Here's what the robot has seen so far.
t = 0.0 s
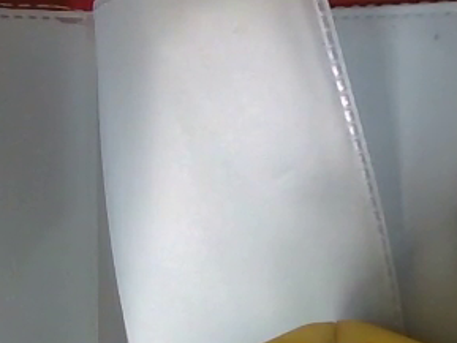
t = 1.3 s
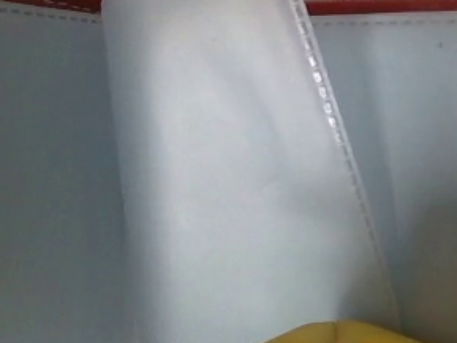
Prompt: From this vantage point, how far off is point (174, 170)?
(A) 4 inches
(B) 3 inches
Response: (A) 4 inches

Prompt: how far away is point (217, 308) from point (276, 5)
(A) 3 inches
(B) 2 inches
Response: (B) 2 inches

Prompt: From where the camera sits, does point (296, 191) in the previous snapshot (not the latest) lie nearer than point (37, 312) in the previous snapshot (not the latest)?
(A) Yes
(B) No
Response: (A) Yes

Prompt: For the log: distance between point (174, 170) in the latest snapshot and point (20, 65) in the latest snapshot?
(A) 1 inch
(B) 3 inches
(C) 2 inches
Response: (A) 1 inch

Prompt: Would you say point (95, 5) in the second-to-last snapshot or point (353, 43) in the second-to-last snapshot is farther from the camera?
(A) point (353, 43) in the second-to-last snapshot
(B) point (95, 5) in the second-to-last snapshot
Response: (B) point (95, 5) in the second-to-last snapshot

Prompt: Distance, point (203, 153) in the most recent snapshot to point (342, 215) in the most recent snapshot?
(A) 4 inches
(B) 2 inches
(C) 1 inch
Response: (C) 1 inch

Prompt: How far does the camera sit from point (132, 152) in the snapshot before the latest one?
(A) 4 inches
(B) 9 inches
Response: (A) 4 inches

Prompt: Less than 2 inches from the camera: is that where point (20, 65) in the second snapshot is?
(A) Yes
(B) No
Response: (B) No

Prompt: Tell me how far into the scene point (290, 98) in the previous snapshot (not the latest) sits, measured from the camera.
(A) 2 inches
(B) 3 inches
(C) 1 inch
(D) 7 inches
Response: (B) 3 inches

